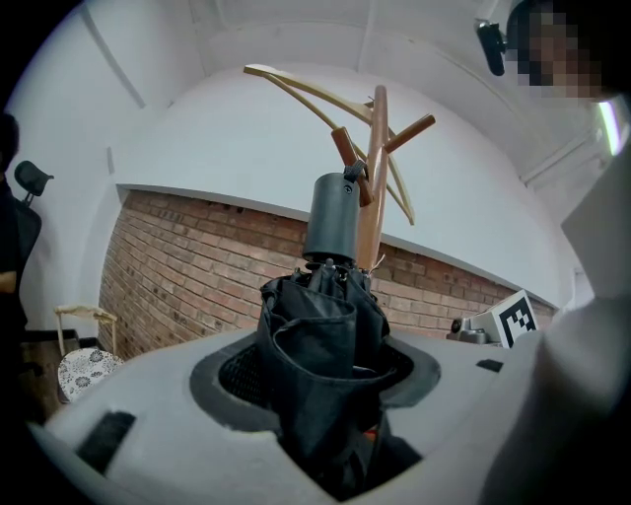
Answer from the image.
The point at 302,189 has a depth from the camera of 52.2 cm.
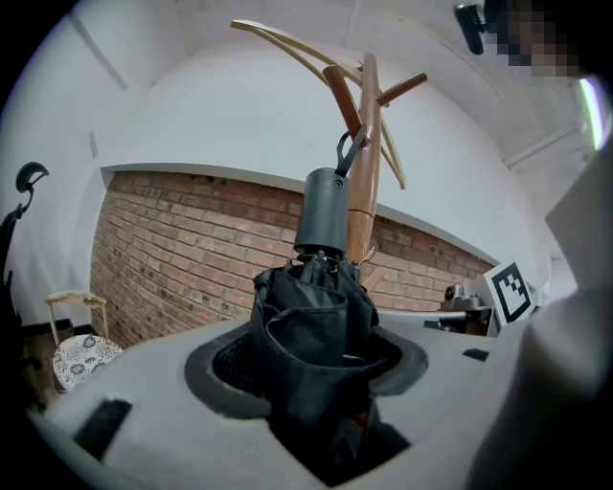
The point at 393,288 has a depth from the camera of 58.1 cm.
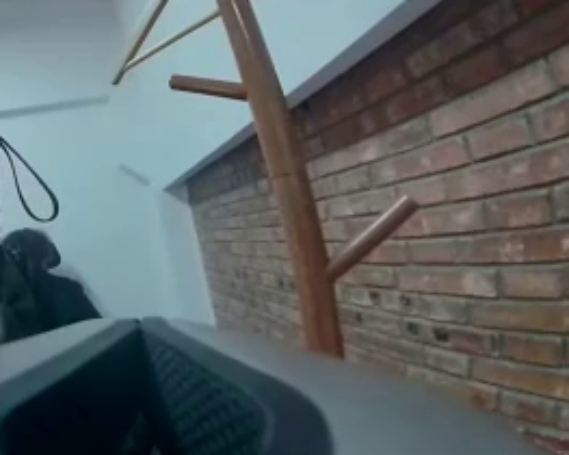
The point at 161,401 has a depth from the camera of 9.6 cm.
